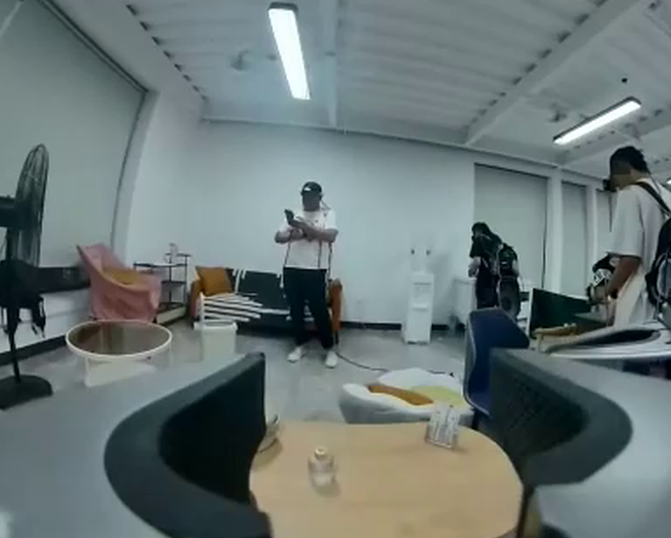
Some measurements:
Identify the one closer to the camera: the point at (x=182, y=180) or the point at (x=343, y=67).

The point at (x=343, y=67).

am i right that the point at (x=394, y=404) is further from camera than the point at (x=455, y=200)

No.

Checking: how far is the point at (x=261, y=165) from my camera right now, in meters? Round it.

3.6 m.

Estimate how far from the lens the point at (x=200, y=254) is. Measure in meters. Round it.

3.7 m.

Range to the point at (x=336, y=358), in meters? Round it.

2.5 m.

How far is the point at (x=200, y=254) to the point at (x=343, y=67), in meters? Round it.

3.0 m.

